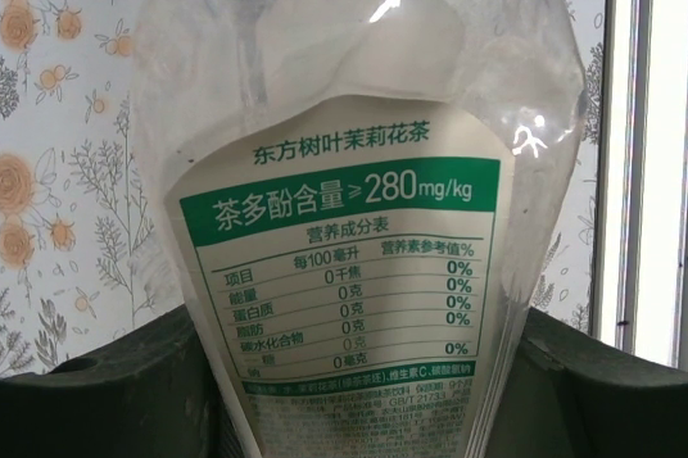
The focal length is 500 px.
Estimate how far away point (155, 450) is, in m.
0.070
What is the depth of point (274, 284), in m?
0.070
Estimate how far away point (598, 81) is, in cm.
27.3
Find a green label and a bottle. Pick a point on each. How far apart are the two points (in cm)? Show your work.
Green label: pixel (435, 182), depth ≈ 6.5 cm
Bottle: pixel (376, 214), depth ≈ 6.6 cm
Gap across the image ≈ 0.9 cm
Depth gap = 6.6 - 6.5 = 0.1 cm
Distance = √(gap across the image² + depth gap²) = √(0.9² + 0.1²) = 0.9 cm
